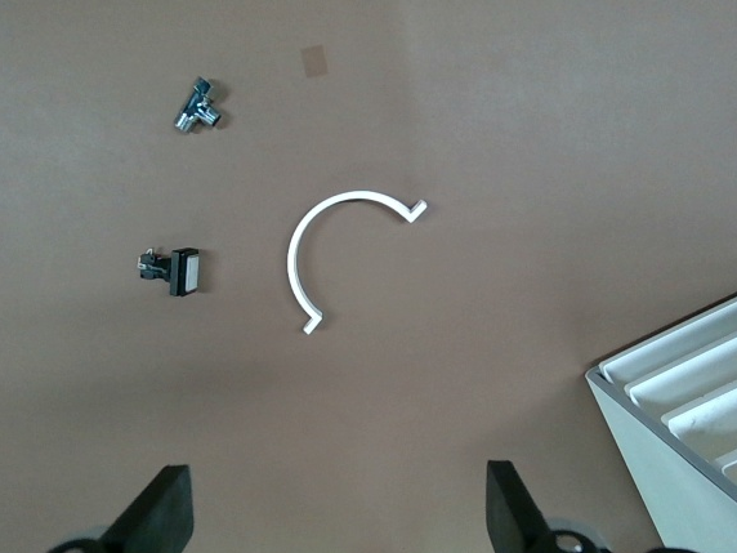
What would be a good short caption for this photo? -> A gripper's view of a white C-shaped piece and two small parts on a brown surface, with a pale box at the side.
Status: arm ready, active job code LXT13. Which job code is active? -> LXT13
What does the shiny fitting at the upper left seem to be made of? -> Metal, perhaps chrome-plated
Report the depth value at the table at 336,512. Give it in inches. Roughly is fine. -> About 25 inches.
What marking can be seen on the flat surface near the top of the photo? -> A small, slightly darker square patch
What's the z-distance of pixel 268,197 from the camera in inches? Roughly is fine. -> About 22 inches.
